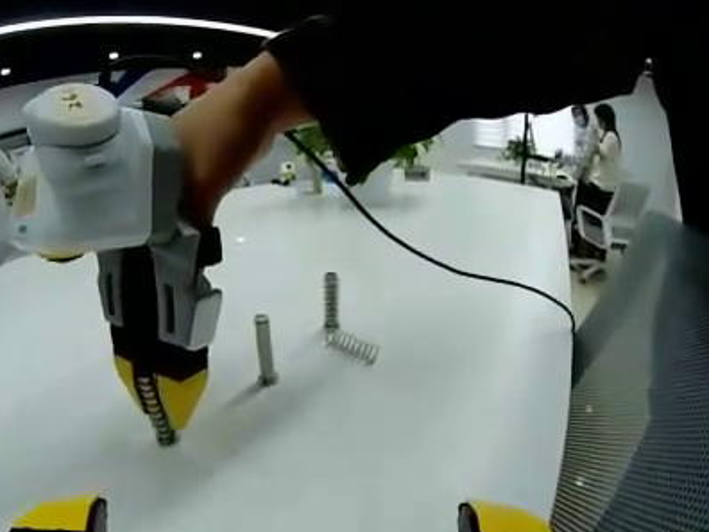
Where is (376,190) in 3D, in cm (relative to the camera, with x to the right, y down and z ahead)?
(6.3, -20.3, 101.1)

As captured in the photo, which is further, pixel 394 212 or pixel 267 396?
pixel 394 212

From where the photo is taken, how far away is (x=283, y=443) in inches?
8.95

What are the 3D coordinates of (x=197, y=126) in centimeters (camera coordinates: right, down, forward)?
(-7.7, -7.6, 17.6)

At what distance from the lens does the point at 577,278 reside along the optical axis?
286.0cm

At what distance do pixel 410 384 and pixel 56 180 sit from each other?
0.28 m

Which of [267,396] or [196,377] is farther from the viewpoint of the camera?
[267,396]

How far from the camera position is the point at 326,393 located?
0.923 feet

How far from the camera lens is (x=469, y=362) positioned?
32.5 centimetres

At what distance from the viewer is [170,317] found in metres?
0.18

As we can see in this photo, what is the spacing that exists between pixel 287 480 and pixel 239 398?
0.09 m

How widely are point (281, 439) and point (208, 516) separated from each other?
7.6 centimetres

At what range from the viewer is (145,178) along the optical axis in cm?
13.7

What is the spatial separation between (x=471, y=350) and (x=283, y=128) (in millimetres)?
258

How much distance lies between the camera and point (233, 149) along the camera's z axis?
0.18 meters

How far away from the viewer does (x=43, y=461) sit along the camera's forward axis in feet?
0.58

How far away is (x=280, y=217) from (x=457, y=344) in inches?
25.28

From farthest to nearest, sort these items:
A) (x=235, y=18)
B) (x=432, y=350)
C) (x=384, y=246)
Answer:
(x=235, y=18), (x=384, y=246), (x=432, y=350)

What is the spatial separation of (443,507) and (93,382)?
308 mm

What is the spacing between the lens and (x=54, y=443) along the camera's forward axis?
7.69 inches

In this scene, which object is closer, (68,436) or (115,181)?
(115,181)

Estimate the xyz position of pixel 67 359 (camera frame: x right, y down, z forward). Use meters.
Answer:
(-0.300, 0.088, 0.306)

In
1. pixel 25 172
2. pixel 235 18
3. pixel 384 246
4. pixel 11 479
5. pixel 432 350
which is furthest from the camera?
pixel 235 18
